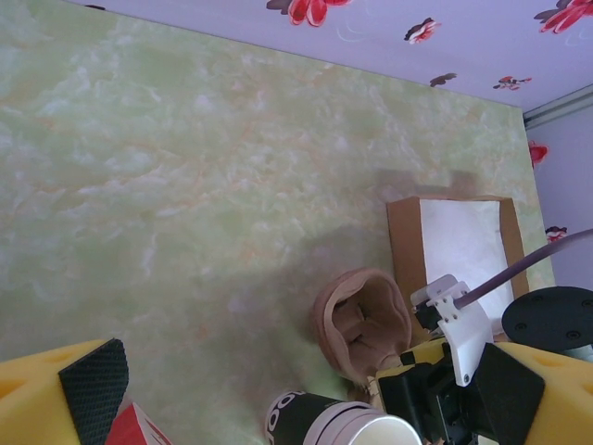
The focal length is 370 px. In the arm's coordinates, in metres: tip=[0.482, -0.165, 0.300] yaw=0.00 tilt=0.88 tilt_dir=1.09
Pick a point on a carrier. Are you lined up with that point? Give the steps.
Carrier: pixel (361, 320)
Where the gripper would land, going straight down: (151, 316)
Offset right in the image ~ 0.232 m
Offset up in the image ~ -0.001 m
Image right, in the arm's axes = (cos(yaw), sin(yaw)) = (cos(0.00), sin(0.00)) = (1.000, 0.000)
Image up, in the arm's axes = (-sin(yaw), cos(yaw)) = (0.000, 1.000)
Move = offset right * image right + offset up * image up = 0.232 * (1.000, 0.000) + (-0.001) * (0.000, 1.000) = (0.232, -0.001) m
Target = tip + move = (0.482, -0.165) + (0.232, -0.001) = (0.714, -0.166) m
Distance to move = sqrt(0.232**2 + (-0.001)**2) = 0.232 m
Lined up (within 0.02 m)? 0.232 >= 0.02, so no
